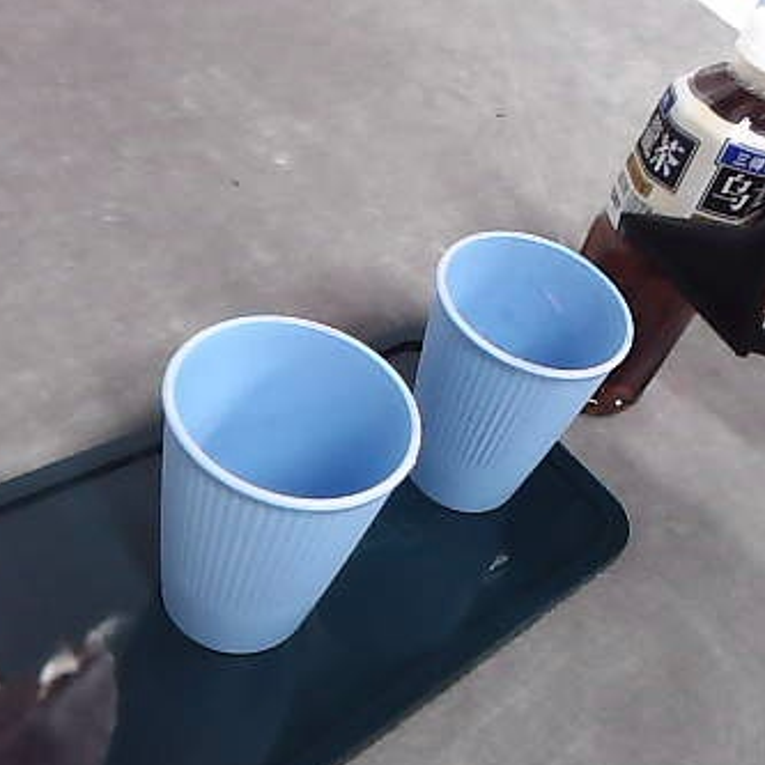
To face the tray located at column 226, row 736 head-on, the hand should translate 9.6cm left and 16.4cm down.
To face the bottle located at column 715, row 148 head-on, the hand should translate 9.1cm right and 2.3cm up.
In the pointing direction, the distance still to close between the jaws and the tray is 20.1cm.
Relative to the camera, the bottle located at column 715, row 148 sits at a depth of 43.8cm.
